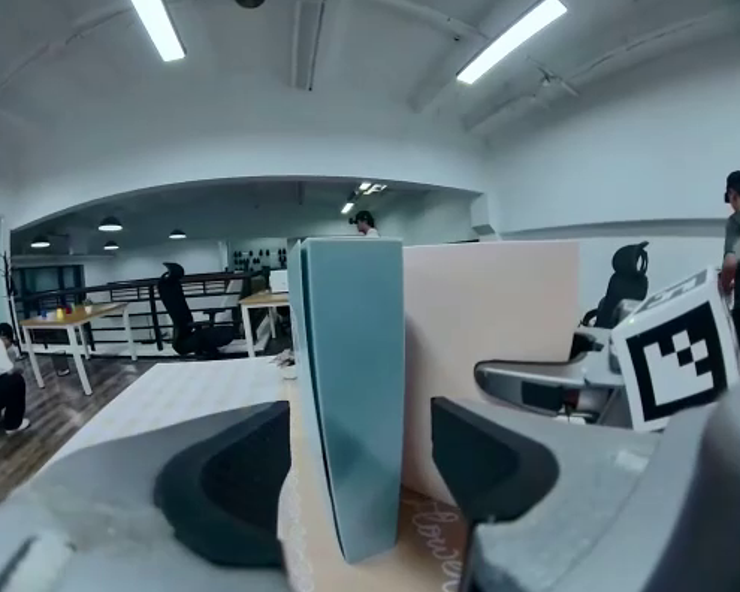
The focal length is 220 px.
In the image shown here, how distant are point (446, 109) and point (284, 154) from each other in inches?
92.91

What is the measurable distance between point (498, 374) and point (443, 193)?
4808 mm

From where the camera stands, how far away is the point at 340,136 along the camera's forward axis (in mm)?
2395

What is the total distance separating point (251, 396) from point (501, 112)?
12.480 ft

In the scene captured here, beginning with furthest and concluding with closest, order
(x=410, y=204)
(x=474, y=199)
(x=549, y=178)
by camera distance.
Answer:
1. (x=410, y=204)
2. (x=474, y=199)
3. (x=549, y=178)

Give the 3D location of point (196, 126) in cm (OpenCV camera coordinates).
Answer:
(-202.8, -199.6, 184.9)

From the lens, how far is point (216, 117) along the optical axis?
74.86 inches

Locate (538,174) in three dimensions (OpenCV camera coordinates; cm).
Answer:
(215.0, -152.0, 227.6)

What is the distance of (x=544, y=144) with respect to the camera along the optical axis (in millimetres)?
2073

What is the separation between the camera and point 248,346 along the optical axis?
200.9 centimetres

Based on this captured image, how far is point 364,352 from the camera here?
0.423 ft

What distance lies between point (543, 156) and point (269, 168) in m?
3.320

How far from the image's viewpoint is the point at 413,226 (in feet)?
17.827

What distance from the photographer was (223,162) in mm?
2053

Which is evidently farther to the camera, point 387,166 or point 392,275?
point 387,166

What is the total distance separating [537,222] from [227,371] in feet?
11.146

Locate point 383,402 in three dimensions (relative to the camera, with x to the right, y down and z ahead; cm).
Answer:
(0.9, 7.0, 14.0)

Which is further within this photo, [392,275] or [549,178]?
[549,178]

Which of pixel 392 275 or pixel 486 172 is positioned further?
pixel 486 172

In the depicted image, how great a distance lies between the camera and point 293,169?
7.579ft

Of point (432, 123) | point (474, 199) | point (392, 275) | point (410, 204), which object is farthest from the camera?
point (410, 204)

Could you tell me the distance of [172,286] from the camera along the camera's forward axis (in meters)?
1.619

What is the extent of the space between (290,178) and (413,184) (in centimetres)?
159.5
